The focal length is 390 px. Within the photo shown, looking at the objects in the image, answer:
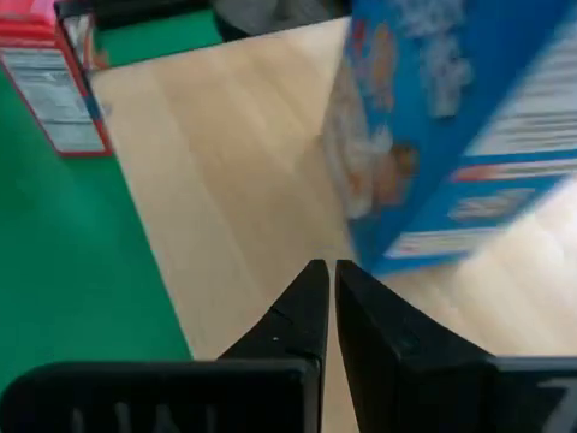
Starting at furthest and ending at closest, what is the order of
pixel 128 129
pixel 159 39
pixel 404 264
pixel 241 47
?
1. pixel 159 39
2. pixel 241 47
3. pixel 128 129
4. pixel 404 264

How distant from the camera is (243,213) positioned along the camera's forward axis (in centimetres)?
15.4

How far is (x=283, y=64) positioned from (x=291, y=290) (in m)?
0.147

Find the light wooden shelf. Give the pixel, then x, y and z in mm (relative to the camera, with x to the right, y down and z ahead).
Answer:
(244,181), at (-18, -15, 162)

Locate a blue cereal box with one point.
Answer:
[467,120]

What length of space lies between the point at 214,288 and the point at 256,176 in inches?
1.99

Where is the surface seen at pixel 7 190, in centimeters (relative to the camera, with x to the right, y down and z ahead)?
(-22.1, -2.0, 31.3)

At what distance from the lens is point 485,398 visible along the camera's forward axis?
35 mm

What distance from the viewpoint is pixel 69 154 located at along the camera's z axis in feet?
1.074

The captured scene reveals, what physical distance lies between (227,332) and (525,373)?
0.109m

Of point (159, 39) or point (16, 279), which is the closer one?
point (16, 279)

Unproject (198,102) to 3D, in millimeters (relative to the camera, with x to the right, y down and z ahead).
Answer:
(-41, -52, 180)

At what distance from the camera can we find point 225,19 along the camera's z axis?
309 mm

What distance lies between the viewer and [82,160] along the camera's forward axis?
335mm

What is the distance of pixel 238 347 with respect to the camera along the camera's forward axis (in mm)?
63

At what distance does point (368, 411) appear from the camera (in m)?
0.075

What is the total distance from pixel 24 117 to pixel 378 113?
352mm

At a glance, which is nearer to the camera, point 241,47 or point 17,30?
point 241,47

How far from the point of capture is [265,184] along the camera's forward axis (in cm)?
16.2
